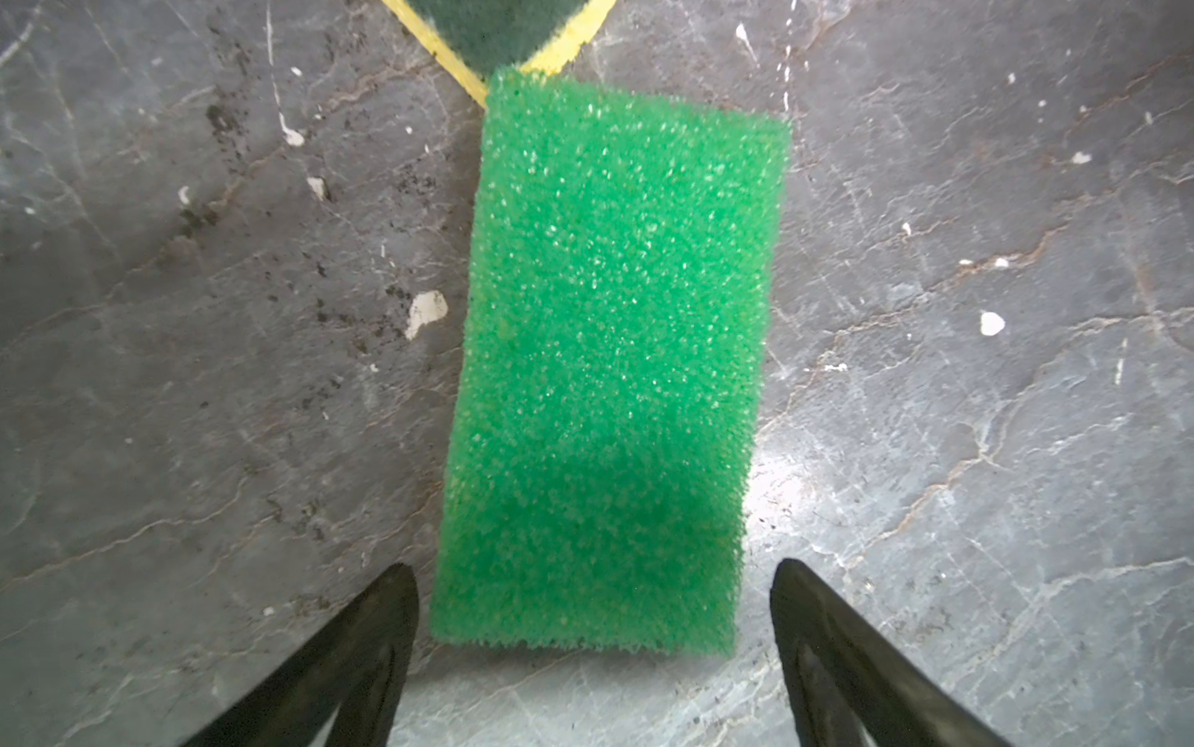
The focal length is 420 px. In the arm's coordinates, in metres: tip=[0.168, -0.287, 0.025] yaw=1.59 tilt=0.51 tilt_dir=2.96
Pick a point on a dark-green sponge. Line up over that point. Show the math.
Dark-green sponge: pixel (627, 195)
Spot straight below the gripper: (593, 596)
Gap right in the picture ≈ 0.007 m
Gap up in the picture ≈ 0.083 m
Picture right, in the arm's axes = (cos(yaw), sin(yaw)) = (cos(1.59), sin(1.59)) = (-0.019, 1.000)
Picture up, in the arm's axes = (-sin(yaw), cos(yaw)) = (-1.000, -0.019)
Move = gap right × picture right + gap up × picture up = 0.007 × (-0.019, 1.000) + 0.083 × (-1.000, -0.019) = (-0.083, 0.005) m
New position = tip + move = (0.168, -0.287) + (-0.083, 0.005) = (0.085, -0.282) m
Distance to move = √((-0.083)² + 0.005²) = 0.083 m
Lined up before moving (within 0.02 m)? 0.083 ≥ 0.02, so no
